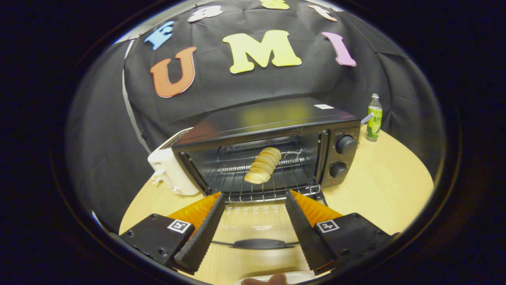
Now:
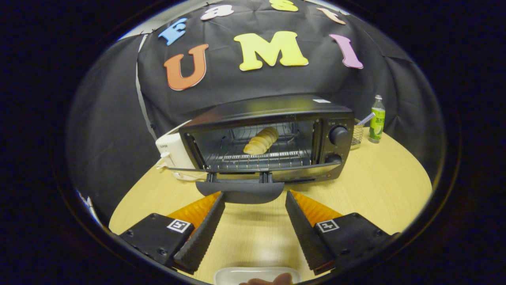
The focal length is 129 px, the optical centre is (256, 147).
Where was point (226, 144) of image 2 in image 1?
[223, 153]
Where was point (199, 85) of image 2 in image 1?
[188, 91]
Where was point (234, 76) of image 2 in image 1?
[225, 79]
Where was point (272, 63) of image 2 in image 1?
[264, 64]
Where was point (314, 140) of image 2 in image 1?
[320, 151]
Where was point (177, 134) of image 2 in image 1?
[170, 150]
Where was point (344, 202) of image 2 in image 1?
[349, 206]
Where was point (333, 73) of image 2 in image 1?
[326, 72]
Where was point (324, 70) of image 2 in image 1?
[318, 69]
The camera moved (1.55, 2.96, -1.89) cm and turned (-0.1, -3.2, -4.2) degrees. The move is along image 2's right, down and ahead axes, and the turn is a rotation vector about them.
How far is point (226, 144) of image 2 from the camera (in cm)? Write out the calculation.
In image 1: (223, 153)
Lens distortion: small
With the camera's turn undone = (223, 153) rotated by (0.1, 3.2, 4.2) degrees = (230, 151)
Parallax in y = 151 - 144 = 7 px, too small to triangulate
Estimated depth ≈ 40.4 cm
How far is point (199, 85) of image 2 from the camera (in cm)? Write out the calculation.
In image 1: (188, 91)
Lens distortion: too large to triangulate
Estimated depth ≈ 54.5 cm
